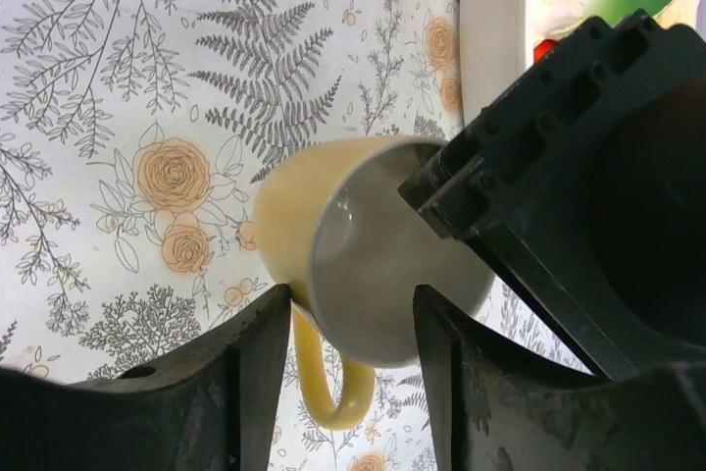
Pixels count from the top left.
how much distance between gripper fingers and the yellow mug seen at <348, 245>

About 0.039 m.

